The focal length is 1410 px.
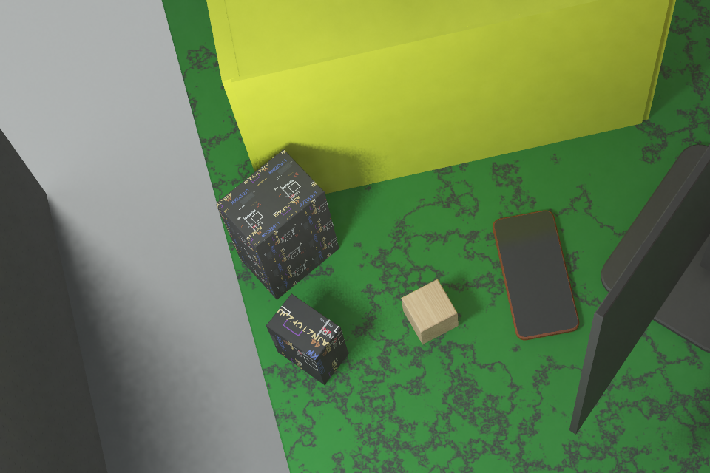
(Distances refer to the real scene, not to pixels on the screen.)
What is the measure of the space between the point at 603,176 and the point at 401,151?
0.244m

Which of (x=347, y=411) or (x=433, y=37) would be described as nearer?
(x=433, y=37)

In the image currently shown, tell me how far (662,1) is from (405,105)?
0.955 ft

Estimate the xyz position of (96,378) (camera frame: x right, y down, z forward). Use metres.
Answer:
(-0.428, 0.234, 2.341)

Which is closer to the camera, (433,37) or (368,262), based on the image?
(433,37)

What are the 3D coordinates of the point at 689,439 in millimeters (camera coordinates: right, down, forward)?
(366, 222, 1549)

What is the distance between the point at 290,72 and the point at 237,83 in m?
0.054

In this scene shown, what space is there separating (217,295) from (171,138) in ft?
1.020

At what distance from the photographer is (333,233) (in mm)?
1624

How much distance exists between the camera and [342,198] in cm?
169.4

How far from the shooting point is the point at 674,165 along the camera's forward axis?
166.3cm

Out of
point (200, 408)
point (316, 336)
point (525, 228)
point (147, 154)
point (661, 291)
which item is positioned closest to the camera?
point (661, 291)

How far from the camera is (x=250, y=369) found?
2324 millimetres

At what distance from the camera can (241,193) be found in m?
1.524

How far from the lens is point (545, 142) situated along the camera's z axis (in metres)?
1.691

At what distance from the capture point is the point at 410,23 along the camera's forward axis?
1.422 metres

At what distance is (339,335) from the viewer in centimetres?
154.4
